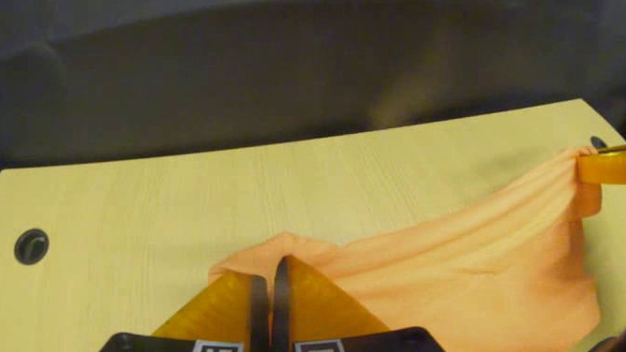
Does the orange shirt at (x=474, y=273) lie beyond 10 cm of the camera?
yes
Where in the image can you see the light wooden table?
(x=136, y=208)
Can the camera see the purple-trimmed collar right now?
no
